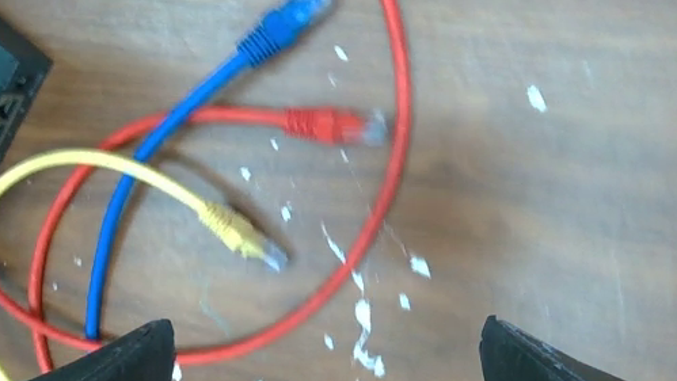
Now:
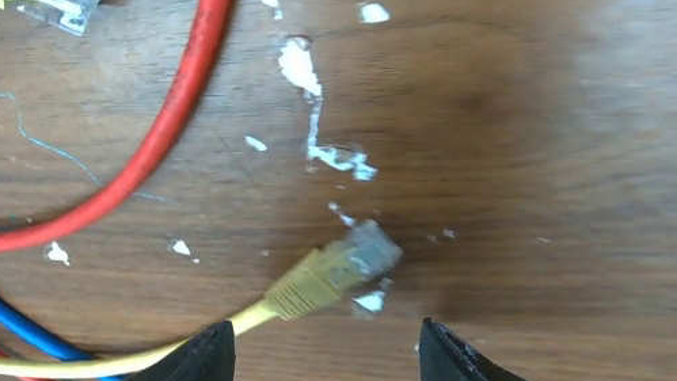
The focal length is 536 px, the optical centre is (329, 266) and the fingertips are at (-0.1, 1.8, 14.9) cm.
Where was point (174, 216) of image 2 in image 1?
[265, 370]
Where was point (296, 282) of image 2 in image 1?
out of view
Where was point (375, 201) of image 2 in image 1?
out of view
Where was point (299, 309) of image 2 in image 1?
out of view
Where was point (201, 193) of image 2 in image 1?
[286, 361]
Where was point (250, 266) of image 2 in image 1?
out of view
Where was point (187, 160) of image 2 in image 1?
[288, 343]
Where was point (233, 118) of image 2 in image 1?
[322, 329]
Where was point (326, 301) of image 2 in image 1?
out of view
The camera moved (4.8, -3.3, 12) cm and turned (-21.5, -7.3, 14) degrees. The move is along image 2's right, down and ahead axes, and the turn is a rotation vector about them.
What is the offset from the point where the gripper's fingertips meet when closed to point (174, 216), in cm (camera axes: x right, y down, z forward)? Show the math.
Match in image 1: (265, 370)
Lens distortion: small
With the camera's turn undone = (265, 370) rotated by (21.5, 7.3, -14) degrees = (336, 172)
Shift in x = 336 - 174 = 162 px
Pixels from centre = 336 - 329 = 7 px
Depth = (focal length · move right - pixels from centre · move ahead) / shift = (536 · 4.8 - 7 · 12) / 162 = (2572.8 - 84) / 162 = 2488.8 / 162 = 15.4 cm
Right of the camera = (x - centre x) · depth / focal length = (174 - 329) · 15.4 / 536 = -4.5 cm
Down from the camera = (y - centre y) · depth / focal length = (216 - 266) · 15.4 / 536 = -1.4 cm
Offset = (right, down, depth) - fingertips = (-4.5, -1.4, 15.4) - (-0.1, 1.8, 14.9) = (-4.4, -3.2, 0.5) cm
Would the fingertips close on that exact spot? no
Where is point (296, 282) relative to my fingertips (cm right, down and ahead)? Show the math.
Match in image 1: out of view, so can't triangulate
Depth by eye ≈ 14.8 cm
Right of the camera = (x - centre x) · depth / focal length = (296 - 329) · 14.8 / 536 = -0.9 cm
Down from the camera = (y - centre y) · depth / focal length = (282 - 266) · 14.8 / 536 = 0.4 cm
Offset = (right, down, depth) - fingertips = (-0.9, 0.4, 14.8) - (-0.1, 1.8, 14.9) = (-0.8, -1.4, -0.1) cm
Would the fingertips close on that exact spot? maybe
